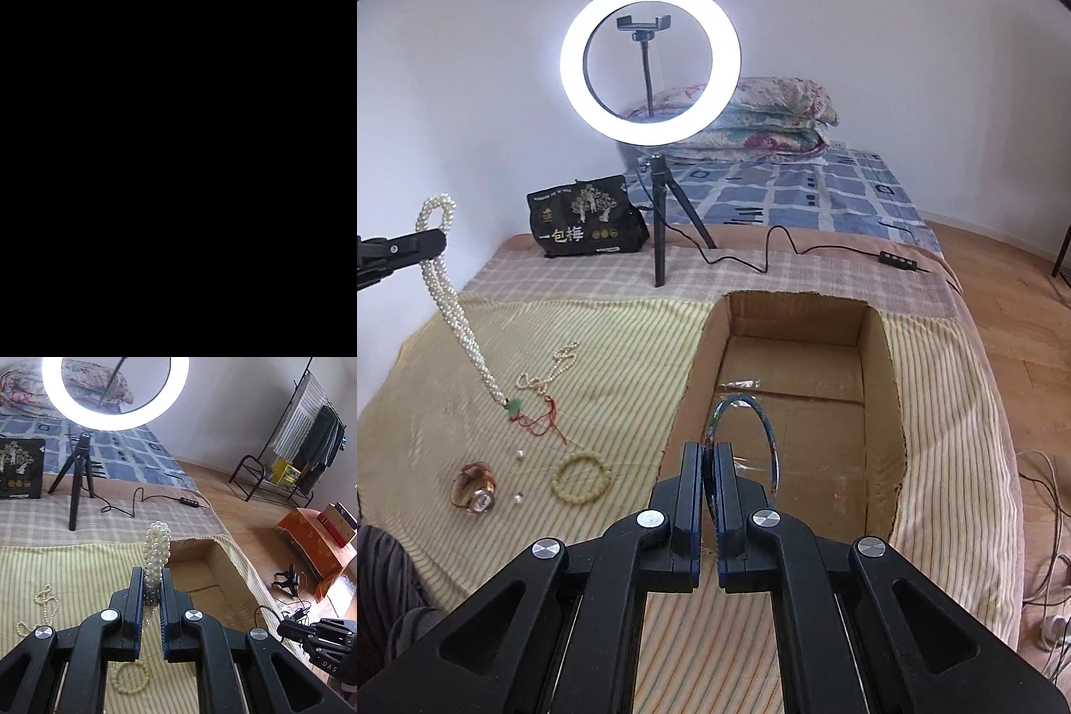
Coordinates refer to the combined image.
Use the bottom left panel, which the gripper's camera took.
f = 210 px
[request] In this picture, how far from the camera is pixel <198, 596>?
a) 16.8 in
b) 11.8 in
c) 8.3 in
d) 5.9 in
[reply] a) 16.8 in
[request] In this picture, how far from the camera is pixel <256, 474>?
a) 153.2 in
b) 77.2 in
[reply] b) 77.2 in
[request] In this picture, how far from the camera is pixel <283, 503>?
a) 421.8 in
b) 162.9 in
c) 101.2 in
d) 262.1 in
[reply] c) 101.2 in
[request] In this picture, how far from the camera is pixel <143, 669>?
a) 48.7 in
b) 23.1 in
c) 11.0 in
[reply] c) 11.0 in
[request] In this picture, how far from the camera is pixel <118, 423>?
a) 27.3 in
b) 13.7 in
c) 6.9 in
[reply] b) 13.7 in
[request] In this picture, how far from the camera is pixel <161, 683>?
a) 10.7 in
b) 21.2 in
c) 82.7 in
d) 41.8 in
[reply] a) 10.7 in
